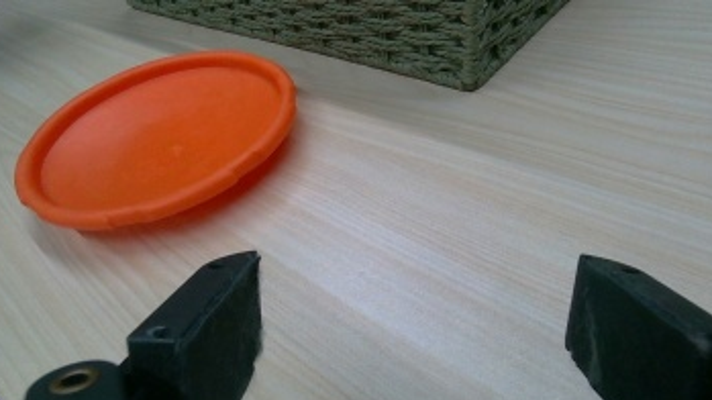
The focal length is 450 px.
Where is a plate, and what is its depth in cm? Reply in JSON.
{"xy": [160, 139], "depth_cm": 25.5}
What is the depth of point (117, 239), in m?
0.215
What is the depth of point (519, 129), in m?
0.219
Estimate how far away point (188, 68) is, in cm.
28.4
